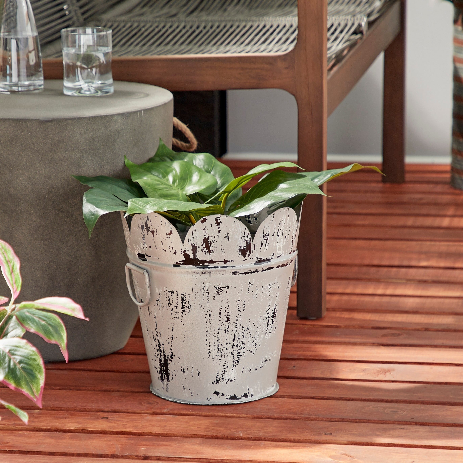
Measured across, the distressed metal bucket comes to 0.28 meters.
Judging true size, the larger of the drinking glass at (x=87, y=61) and the bucket base is the bucket base.
Relative to the camera, the bucket base sits at a depth of 1.63 meters.
Measured from the camera, the distressed metal bucket is 1.58 meters away.
The width across the wooden chair leg at (x=312, y=220) works out to 0.04 meters.
To fit around the drinking glass at (x=87, y=61), the fingers should spread 0.08 meters.
